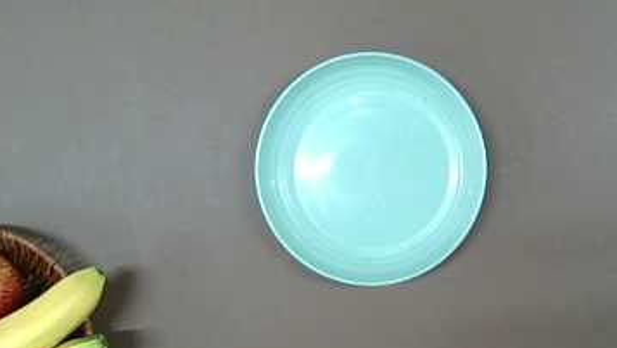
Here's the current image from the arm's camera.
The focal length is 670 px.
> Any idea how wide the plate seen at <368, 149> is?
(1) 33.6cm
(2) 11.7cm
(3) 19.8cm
(3) 19.8cm
